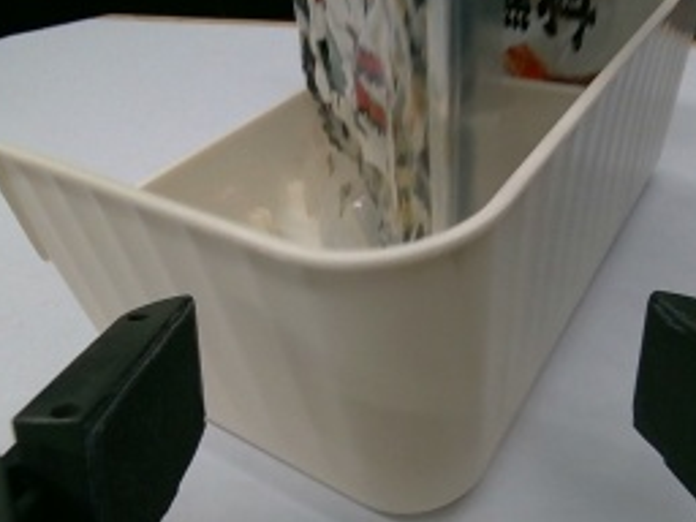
Find out if the surface at 175,194 is farther than 49 cm from the camera
True or false? -> False
I want to know how far the surface at 101,23 is from the camera. -> 63.5 cm
How much farther from the viewer is the surface at 553,256 than the surface at 303,319? -> 4.7 cm
Distance, the surface at 101,23 to the surface at 175,194? -> 51.7 cm
Is the surface at 678,333 farther from the camera than the surface at 523,488? True or false? -> False
Give me the range from the camera to the surface at 142,384. -> 7.4 cm
The surface at 523,488 to the surface at 303,319, how far? -> 9.6 cm
